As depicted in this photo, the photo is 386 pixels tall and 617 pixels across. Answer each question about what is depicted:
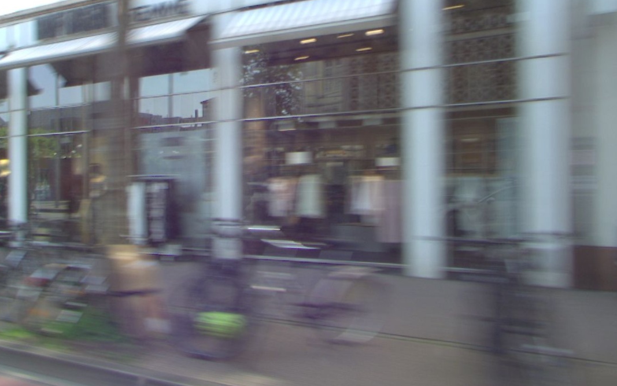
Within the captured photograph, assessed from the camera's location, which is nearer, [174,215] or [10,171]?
[174,215]

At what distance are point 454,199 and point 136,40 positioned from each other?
5526 millimetres

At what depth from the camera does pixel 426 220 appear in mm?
9146

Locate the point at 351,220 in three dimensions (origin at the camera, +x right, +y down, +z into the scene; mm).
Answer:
(707, 447, 10087)

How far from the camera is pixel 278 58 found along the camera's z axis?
46.9 ft

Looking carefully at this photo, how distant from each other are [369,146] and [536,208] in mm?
10649

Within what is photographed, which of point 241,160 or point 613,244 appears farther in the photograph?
point 241,160

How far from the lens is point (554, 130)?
8480 millimetres

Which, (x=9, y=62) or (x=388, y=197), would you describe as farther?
(x=9, y=62)

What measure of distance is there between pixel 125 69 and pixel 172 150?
540cm

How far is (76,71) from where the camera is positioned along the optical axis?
1499 centimetres

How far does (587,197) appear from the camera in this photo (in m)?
8.32

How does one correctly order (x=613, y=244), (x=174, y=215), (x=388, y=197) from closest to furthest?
1. (x=613, y=244)
2. (x=388, y=197)
3. (x=174, y=215)

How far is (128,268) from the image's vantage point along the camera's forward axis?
17.4 ft

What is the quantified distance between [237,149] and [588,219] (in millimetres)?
5493

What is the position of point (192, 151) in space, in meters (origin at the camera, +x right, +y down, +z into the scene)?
(-2.26, -0.76, 10.78)

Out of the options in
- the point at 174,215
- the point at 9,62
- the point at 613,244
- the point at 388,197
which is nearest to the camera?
the point at 613,244

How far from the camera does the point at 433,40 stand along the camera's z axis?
903 centimetres

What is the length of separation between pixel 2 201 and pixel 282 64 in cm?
788

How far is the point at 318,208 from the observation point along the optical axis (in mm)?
10335

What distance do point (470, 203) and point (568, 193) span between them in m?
1.30

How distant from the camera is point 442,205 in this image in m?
9.12

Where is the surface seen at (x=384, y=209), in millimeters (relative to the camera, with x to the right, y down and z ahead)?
(1198, 261, 9570)
